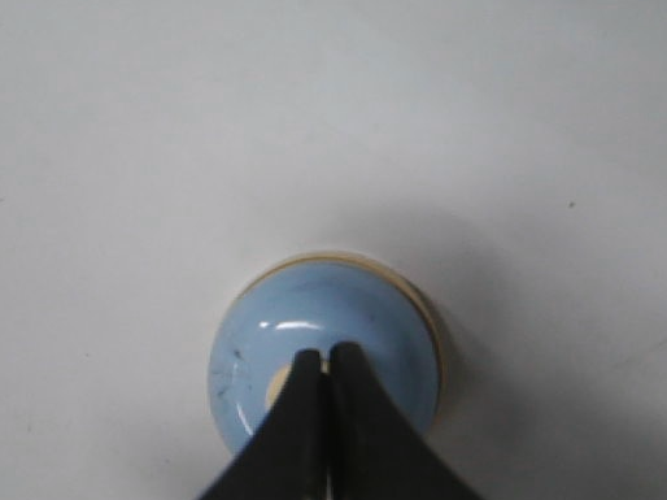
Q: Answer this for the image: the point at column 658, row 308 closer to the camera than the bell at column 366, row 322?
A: No
